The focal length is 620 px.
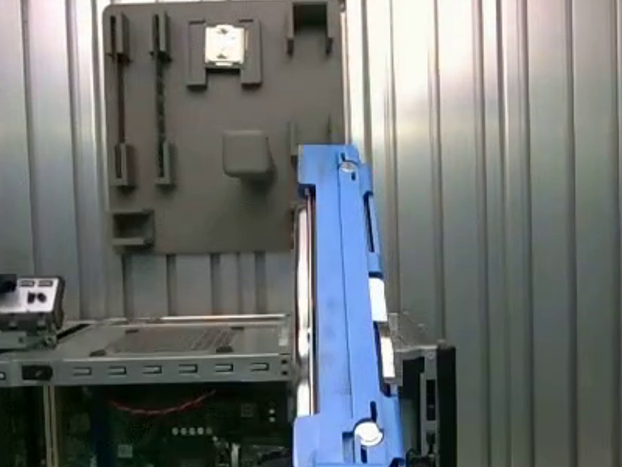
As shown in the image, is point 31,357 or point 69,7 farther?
point 69,7

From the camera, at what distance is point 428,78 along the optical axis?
0.550 metres

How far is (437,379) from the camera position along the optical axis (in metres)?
0.381

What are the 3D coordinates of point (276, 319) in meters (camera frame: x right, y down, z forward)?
(-0.029, 0.071, 0.507)

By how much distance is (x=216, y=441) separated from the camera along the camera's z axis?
52.9 centimetres

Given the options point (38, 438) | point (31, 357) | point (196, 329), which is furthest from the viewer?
point (38, 438)

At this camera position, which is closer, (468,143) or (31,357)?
(31,357)

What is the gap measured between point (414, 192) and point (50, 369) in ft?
1.086

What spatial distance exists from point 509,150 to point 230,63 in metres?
0.256

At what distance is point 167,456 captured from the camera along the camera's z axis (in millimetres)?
530

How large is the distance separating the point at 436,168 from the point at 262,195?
15.6 centimetres

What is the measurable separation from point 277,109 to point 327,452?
432 mm

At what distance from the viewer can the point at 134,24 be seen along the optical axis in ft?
1.757

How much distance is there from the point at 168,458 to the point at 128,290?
6.00 inches

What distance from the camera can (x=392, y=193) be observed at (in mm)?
551

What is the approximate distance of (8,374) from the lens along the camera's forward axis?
0.373m

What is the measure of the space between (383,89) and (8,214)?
0.352m

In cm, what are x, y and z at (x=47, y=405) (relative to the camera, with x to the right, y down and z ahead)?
(-22.7, 14.8, 52.0)

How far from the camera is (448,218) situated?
55.1cm

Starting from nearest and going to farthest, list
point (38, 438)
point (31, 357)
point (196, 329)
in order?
point (31, 357)
point (196, 329)
point (38, 438)

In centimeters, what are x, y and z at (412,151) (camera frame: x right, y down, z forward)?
(9.0, -7.2, 55.0)

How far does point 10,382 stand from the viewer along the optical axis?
0.373 meters

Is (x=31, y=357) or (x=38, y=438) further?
(x=38, y=438)
